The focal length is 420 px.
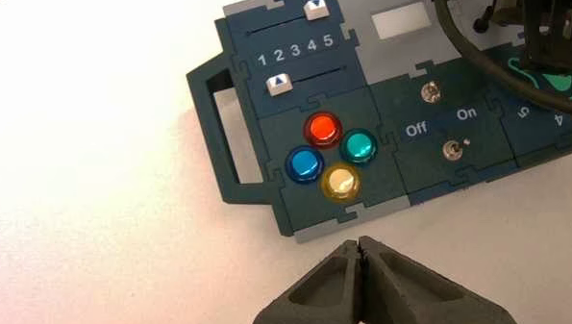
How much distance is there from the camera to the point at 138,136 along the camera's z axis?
459 mm

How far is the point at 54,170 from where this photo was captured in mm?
460

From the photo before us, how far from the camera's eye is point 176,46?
475 mm

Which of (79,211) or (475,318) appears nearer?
(475,318)

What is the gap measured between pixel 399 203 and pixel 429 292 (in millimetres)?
252

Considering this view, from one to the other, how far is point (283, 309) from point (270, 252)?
0.343 meters

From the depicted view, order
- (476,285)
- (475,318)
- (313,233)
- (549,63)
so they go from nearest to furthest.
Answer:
(475,318) → (549,63) → (313,233) → (476,285)

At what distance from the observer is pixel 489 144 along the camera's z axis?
0.335 meters

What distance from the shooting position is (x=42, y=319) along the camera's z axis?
1.414 feet

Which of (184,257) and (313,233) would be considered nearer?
(313,233)

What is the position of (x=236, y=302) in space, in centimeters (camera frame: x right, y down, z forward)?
(-4.8, 14.0, 41.6)

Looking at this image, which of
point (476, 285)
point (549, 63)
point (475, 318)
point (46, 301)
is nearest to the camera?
point (475, 318)

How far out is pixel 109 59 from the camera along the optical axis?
18.86 inches

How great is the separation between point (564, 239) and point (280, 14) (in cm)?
35.7

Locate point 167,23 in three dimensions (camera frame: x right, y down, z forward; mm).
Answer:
(-128, -152, 481)

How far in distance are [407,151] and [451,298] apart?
26.5cm

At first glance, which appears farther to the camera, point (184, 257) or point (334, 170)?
point (184, 257)

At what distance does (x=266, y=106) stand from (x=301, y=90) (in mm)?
32

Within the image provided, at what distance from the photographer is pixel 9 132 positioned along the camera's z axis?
473mm

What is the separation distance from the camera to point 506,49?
0.350 meters

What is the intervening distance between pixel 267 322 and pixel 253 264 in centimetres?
35.1

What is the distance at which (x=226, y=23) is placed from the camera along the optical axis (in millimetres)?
371

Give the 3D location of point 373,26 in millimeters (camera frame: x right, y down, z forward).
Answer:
(77, -118, 363)
